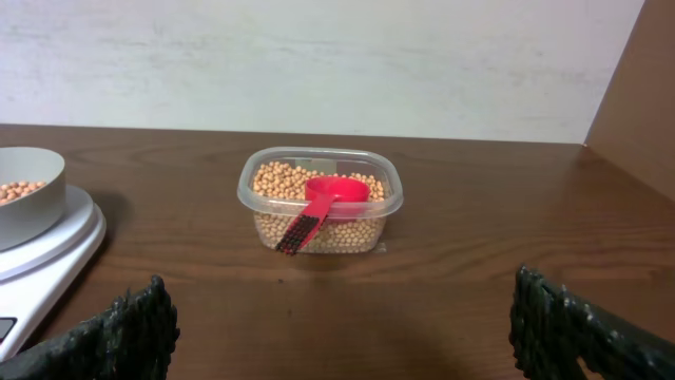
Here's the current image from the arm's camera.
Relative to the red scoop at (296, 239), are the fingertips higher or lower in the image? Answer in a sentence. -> The fingertips are lower in the image.
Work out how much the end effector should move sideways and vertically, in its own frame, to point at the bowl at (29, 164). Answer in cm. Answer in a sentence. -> To line the gripper up with the bowl at (29, 164) in its own frame, it should move 29.8 cm to the left and 4.4 cm down.
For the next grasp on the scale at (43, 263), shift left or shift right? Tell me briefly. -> Easy: left.
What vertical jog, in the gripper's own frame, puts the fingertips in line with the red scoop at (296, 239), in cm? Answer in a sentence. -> For the arm to point straight at the red scoop at (296, 239), its up/down shift in the gripper frame is 6.1 cm down.
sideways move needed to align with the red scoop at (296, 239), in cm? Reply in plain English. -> 2.7 cm to the left to line up with the red scoop at (296, 239).
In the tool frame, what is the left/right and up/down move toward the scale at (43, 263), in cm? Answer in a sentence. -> The in-plane displacement from the gripper axis to the scale at (43, 263) amounts to 24.6 cm to the left and 10.5 cm down.
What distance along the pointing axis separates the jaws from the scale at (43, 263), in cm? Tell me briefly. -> 16.0 cm along the approach axis.
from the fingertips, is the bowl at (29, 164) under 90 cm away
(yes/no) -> yes
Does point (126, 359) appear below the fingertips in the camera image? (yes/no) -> Yes.
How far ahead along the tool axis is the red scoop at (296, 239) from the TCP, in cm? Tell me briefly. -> 13.1 cm from the fingertips.
